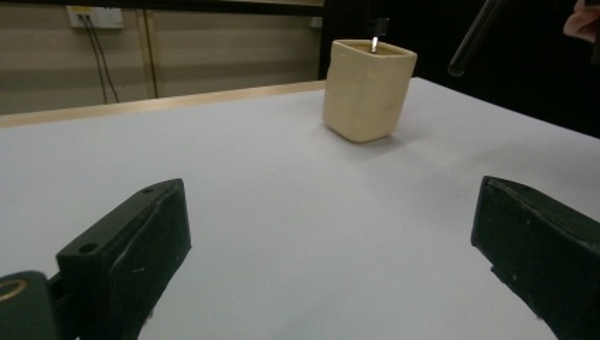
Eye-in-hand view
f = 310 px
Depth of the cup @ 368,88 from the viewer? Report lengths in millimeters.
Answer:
341 mm or so.
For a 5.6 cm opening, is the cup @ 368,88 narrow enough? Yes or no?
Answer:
No
